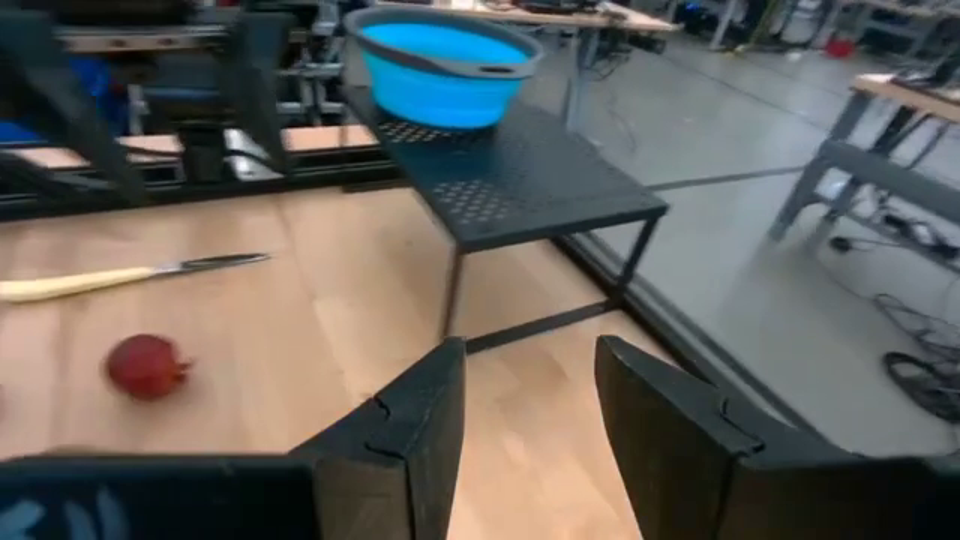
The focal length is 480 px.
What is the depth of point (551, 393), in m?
0.429
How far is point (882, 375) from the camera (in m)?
1.846
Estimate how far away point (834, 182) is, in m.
2.562
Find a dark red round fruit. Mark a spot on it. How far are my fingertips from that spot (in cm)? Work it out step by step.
Where the fingertips would meet: pixel (528, 354), depth ≈ 10.9 cm
Dark red round fruit: pixel (144, 366), depth ≈ 34.2 cm
Ahead = object depth − fingertip depth = 34.2 − 10.9 = 23.3 cm
Right of the fingertips ≈ -25.2 cm
Down from the fingertips ≈ 4.9 cm
Distance = √(ahead² + right² + down²) = √(23.3² + (-25.2)² + 4.9²) = 34.7 cm
